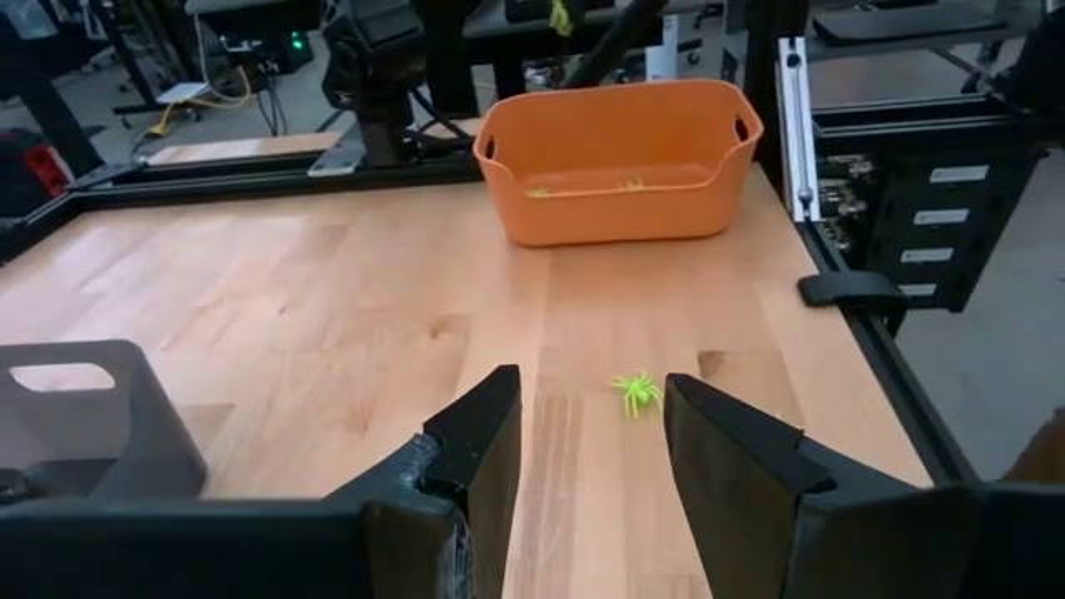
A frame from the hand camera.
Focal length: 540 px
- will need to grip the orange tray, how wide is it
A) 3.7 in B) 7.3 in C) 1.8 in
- B
